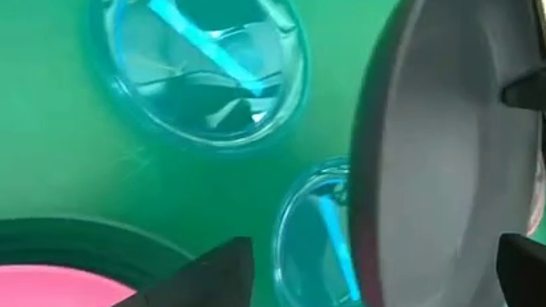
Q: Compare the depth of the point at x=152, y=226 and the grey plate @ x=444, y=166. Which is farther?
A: the point at x=152, y=226
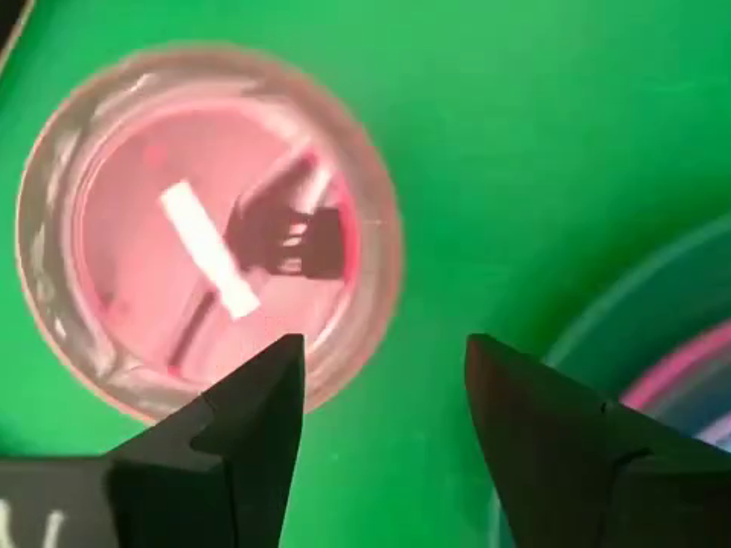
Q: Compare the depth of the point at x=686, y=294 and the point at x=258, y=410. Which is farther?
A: the point at x=686, y=294
